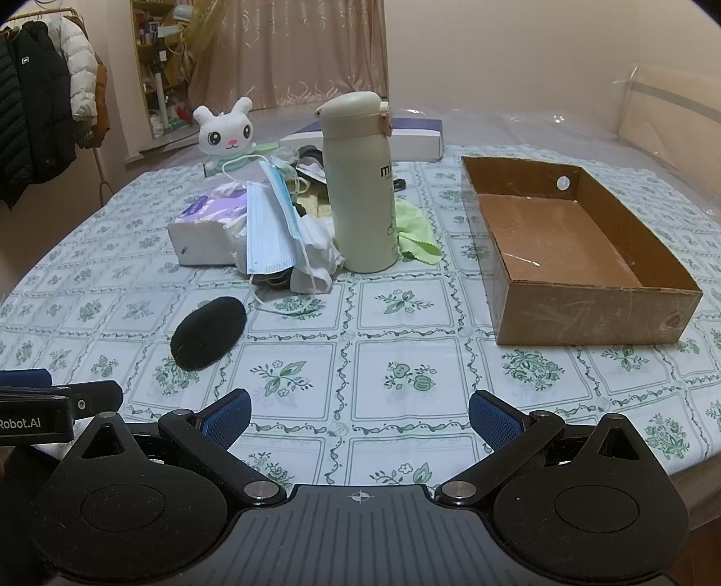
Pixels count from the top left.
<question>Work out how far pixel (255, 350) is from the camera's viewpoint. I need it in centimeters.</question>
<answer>27.8 cm.</answer>
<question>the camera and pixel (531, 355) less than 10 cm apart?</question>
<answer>No.</answer>
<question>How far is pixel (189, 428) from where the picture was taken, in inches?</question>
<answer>3.0 in.</answer>
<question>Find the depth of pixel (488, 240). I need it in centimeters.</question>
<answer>29.0 cm.</answer>
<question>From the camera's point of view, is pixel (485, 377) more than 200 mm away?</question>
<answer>Yes.</answer>
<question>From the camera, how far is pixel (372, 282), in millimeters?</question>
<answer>340 mm.</answer>
